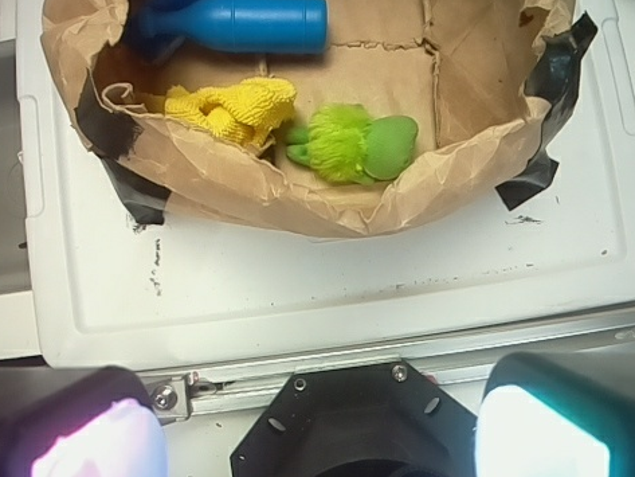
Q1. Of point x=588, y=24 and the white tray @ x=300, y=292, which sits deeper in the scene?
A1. The white tray @ x=300, y=292

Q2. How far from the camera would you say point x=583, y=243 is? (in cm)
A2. Roughly 28.3 cm

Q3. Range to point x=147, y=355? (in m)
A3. Roughly 0.275 m

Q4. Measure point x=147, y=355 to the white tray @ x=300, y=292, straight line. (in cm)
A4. Roughly 10.5 cm

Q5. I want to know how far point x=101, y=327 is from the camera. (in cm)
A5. Roughly 27.7 cm

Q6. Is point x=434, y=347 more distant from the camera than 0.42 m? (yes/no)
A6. No

